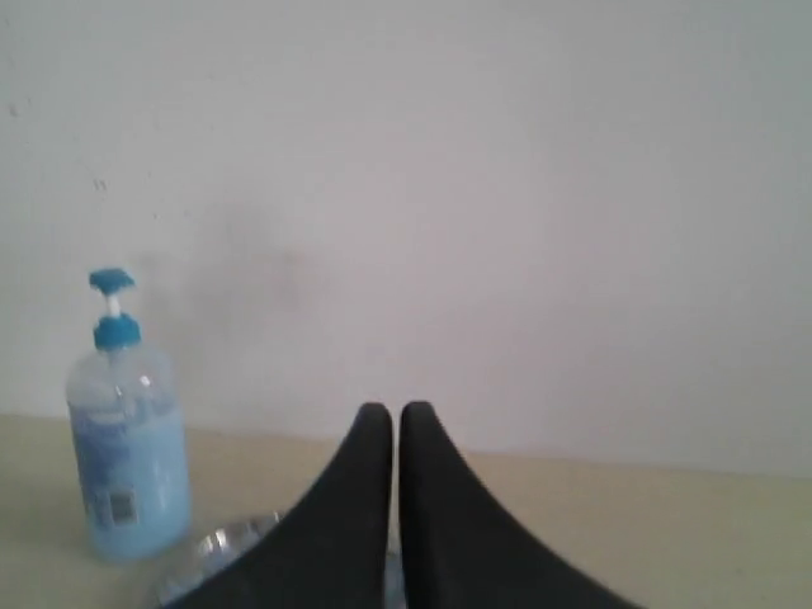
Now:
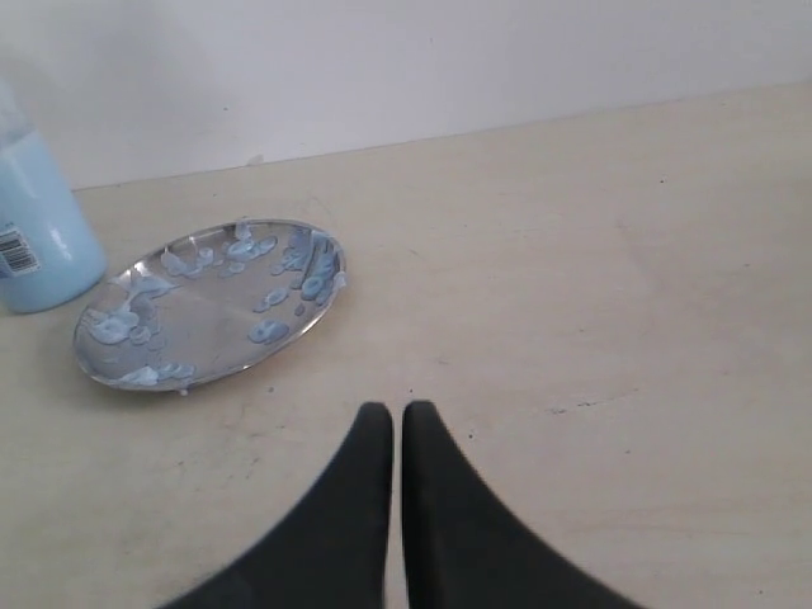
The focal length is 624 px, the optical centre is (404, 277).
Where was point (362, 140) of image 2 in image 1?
hidden
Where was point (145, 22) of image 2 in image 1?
[287, 309]
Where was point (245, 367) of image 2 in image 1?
out of view
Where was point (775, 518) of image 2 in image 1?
out of view
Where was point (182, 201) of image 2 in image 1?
[271, 464]
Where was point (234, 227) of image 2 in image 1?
hidden
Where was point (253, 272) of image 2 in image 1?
hidden
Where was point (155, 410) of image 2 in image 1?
out of view
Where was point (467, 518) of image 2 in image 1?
on the gripper
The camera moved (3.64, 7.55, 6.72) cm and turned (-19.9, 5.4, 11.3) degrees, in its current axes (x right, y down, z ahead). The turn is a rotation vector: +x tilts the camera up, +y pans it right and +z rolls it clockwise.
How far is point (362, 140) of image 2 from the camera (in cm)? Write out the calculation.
Match in image 1: hidden, so can't triangulate
Estimated depth: about 70.7 cm
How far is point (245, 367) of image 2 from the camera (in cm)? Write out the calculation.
Match in image 1: out of view, so can't triangulate
Estimated depth: about 40.7 cm
